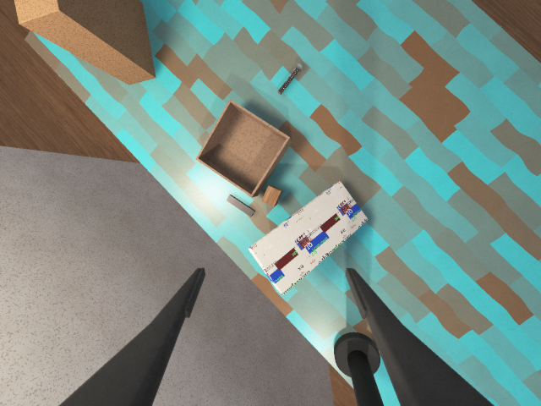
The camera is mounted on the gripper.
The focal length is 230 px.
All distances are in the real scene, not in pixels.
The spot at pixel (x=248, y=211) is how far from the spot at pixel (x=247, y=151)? 0.126 m
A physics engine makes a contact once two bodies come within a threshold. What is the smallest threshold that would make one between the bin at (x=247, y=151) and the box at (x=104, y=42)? 0.197 m
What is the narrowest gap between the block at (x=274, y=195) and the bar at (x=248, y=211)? 0.033 m
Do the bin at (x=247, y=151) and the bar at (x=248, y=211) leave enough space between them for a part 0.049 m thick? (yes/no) no
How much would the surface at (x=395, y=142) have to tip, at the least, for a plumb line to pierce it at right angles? 0°
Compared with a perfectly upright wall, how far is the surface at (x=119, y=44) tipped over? 0°
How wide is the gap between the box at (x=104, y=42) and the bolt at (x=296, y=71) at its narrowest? 0.276 m
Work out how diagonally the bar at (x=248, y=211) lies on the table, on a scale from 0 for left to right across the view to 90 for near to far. 32°
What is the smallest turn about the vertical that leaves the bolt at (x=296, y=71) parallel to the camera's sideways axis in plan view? 50°
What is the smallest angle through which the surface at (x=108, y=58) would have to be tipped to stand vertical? 0°
